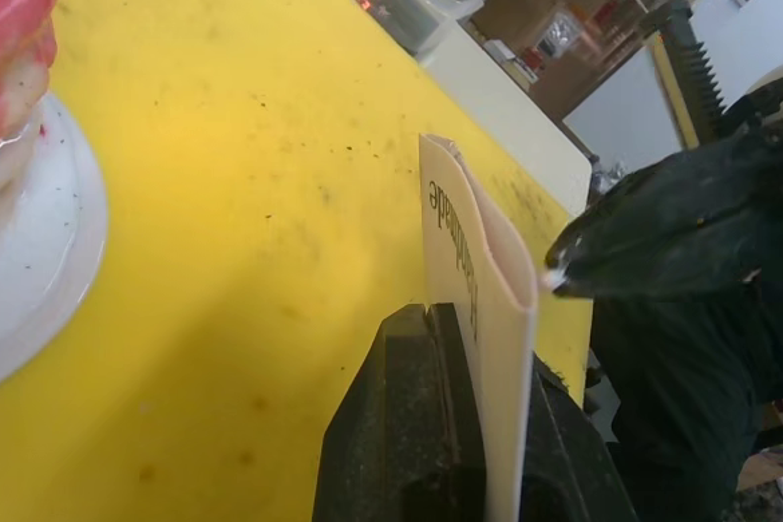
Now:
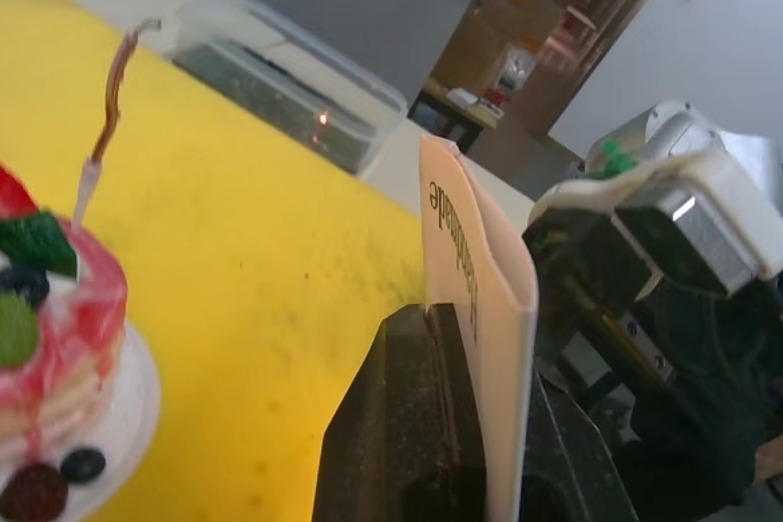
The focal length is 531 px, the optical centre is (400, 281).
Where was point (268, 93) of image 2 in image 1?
out of view
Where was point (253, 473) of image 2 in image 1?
[250, 408]
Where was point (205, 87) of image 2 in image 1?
out of view
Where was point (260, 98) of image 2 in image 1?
out of view
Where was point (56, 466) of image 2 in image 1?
out of view
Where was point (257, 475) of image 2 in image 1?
[256, 413]
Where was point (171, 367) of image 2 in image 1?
[136, 209]
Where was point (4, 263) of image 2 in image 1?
out of view
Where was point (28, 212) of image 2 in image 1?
out of view
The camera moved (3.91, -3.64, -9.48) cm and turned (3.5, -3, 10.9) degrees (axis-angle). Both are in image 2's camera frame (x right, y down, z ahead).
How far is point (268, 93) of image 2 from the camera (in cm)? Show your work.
Match in image 1: out of view, so can't triangulate
Depth by eye ≈ 46.1 cm
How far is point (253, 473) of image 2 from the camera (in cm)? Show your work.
Match in image 1: (250, 408)
Lens distortion: small
With the camera's turn undone = (250, 408) rotated by (-3.5, 3, -10.9) degrees = (307, 465)
Shift in x = 307 − 253 = 54 px
Pixels from centre = 307 − 400 = -93 px
Depth = (focal length × move right − pixels from centre × move ahead) / shift = (531 × 3.91 − (-93) × (-9.48)) / 54 = (2076.21 − 881.64) / 54 = 1194.57 / 54 = 22.1 cm
